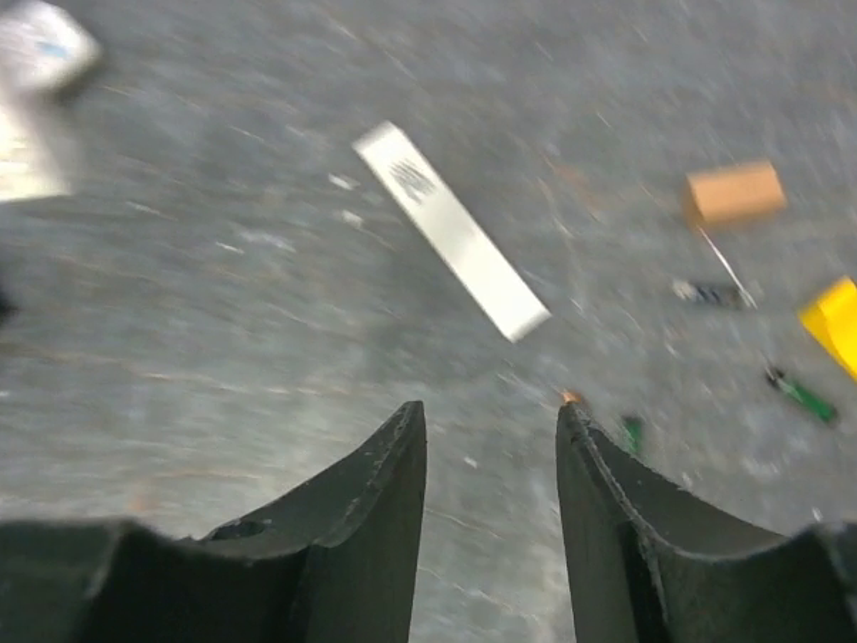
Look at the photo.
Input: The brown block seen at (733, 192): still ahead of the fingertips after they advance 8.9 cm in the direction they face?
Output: yes
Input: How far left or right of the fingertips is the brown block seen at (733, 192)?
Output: right 13.4 cm
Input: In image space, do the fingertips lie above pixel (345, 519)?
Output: yes
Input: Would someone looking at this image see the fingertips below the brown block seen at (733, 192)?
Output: yes
